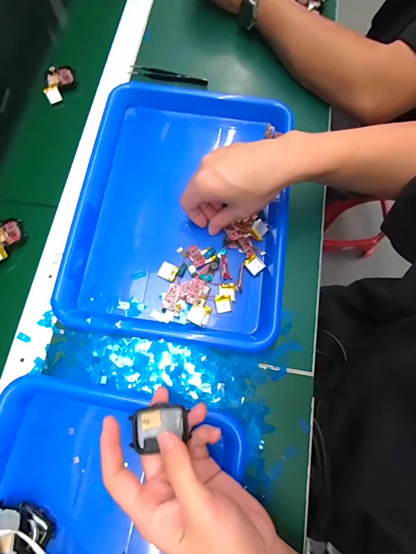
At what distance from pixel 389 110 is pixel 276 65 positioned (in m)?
0.178

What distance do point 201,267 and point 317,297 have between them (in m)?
0.146

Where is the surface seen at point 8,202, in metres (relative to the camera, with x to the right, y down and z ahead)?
(-0.256, -0.095, 0.395)

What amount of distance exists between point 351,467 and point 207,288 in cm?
24.4

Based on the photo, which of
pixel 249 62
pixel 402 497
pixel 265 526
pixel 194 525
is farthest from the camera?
pixel 249 62

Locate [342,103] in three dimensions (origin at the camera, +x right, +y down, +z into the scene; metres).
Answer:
(0.184, -0.238, 0.420)

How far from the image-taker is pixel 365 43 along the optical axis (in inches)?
15.23

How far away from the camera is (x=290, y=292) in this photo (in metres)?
0.376

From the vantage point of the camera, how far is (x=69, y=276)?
1.139 feet

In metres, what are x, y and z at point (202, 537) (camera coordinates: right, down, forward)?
(-0.004, 0.168, 0.198)

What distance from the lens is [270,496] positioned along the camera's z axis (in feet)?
1.013

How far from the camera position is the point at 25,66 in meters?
0.960

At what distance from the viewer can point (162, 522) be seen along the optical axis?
0.213 meters

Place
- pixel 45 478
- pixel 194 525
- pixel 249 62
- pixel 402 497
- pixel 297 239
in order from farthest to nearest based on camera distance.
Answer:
pixel 249 62 → pixel 297 239 → pixel 45 478 → pixel 402 497 → pixel 194 525

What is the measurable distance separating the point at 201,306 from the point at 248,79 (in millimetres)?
378

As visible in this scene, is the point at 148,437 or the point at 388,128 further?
the point at 388,128

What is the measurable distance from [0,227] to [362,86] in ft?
1.603

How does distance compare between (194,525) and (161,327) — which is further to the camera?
(161,327)

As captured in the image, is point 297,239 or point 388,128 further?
point 297,239

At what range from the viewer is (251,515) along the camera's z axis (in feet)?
0.770

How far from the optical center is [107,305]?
36.1 centimetres

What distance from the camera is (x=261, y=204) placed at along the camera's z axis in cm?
31.9

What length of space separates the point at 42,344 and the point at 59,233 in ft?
0.444
